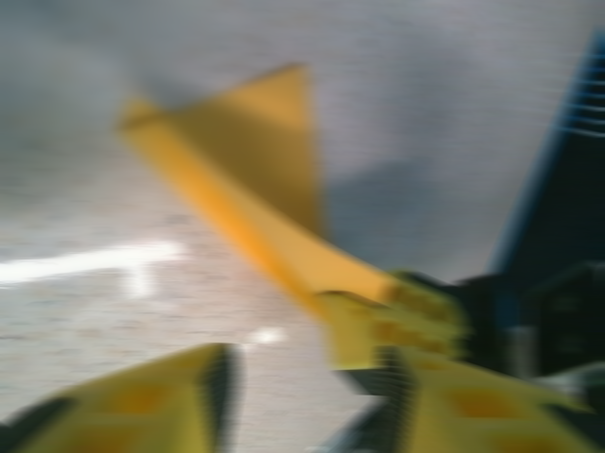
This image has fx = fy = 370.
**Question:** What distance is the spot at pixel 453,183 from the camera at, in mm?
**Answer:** I'd say 329 mm.

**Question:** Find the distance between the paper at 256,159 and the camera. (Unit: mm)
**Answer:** 157 mm or so.

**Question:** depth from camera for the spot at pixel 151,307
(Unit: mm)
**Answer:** It's 150 mm away.

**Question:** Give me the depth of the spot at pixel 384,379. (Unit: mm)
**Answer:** That's 88 mm.

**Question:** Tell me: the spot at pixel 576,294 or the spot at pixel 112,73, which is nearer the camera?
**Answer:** The spot at pixel 112,73.

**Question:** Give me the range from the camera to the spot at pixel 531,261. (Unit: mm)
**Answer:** I'd estimate 614 mm.

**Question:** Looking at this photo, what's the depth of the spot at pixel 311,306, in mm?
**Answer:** It's about 192 mm away.

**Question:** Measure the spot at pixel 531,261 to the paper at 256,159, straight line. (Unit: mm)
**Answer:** 617 mm or so.

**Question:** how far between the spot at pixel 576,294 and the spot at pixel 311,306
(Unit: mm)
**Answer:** roughly 116 mm

